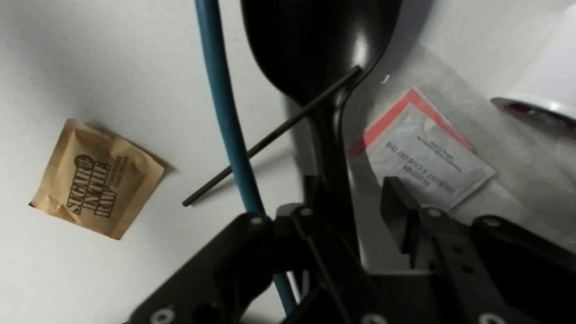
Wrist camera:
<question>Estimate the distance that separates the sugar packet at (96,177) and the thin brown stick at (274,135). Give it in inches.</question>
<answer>3.7</answer>
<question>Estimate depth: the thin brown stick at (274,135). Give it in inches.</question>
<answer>6.5</answer>
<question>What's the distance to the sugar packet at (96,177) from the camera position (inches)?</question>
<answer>6.7</answer>
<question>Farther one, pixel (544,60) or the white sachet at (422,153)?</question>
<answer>white sachet at (422,153)</answer>
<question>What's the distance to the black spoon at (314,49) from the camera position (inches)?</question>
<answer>5.5</answer>
